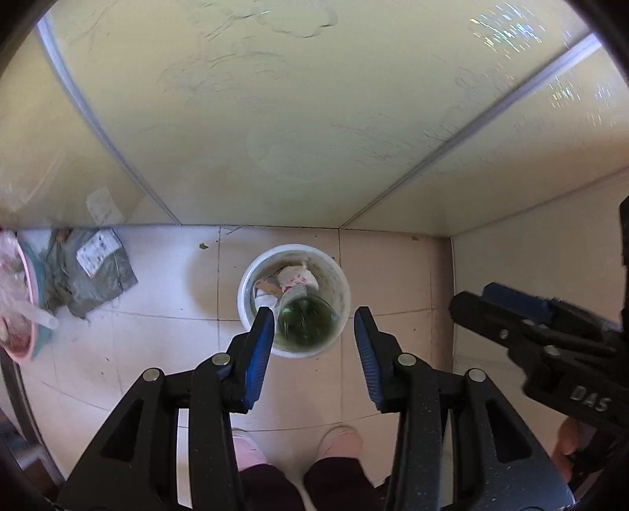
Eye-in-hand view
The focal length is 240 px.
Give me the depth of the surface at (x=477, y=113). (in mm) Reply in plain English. The range from the camera to the surface at (x=477, y=113) is 180 millimeters.
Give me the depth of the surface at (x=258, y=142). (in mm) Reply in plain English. The range from the camera to the surface at (x=258, y=142) is 257 millimeters.
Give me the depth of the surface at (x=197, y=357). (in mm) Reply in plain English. The range from the camera to the surface at (x=197, y=357) is 443 millimeters.
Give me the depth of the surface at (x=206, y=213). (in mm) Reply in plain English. The range from the camera to the surface at (x=206, y=213) is 447 millimeters.
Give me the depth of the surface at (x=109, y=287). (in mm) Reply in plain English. The range from the camera to the surface at (x=109, y=287) is 409 millimeters.
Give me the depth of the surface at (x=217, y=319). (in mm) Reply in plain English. The range from the camera to the surface at (x=217, y=319) is 470 millimeters.
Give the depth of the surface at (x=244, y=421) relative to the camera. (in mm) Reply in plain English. Seen from the camera, the surface at (x=244, y=421) lies at a depth of 420 millimeters.
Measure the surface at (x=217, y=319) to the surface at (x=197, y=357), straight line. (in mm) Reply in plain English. From the surface at (x=217, y=319) to the surface at (x=197, y=357) it is 98 millimeters.
